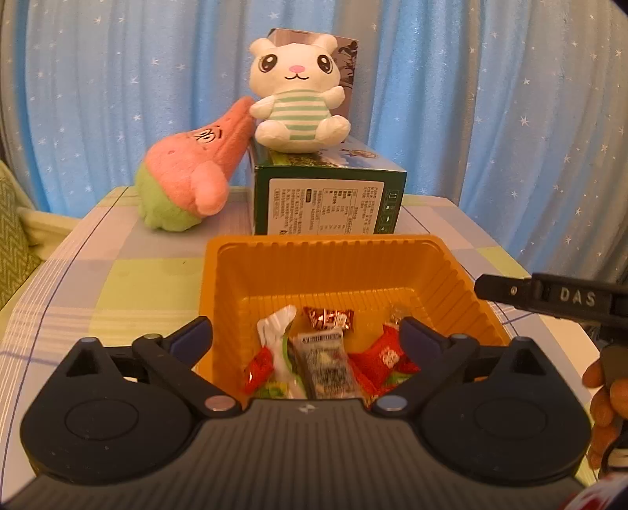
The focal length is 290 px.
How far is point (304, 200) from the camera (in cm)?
36.5
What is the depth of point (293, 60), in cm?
31.8
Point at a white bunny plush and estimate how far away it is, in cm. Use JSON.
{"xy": [297, 78], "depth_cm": 32.3}
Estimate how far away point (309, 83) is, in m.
0.328
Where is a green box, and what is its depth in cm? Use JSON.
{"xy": [343, 188], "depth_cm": 36.9}
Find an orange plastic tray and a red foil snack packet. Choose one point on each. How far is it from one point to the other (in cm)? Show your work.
Orange plastic tray: at (251, 277), depth ≈ 31.1 cm
Red foil snack packet: at (321, 317), depth ≈ 28.9 cm
Offset in the image plane ≈ 8.4 cm
Depth offset = 31.1 − 28.9 = 2.2 cm
Straight-line distance = √(offset in the image plane² + depth offset²) = √(8.4² + 2.2²) = 8.7 cm
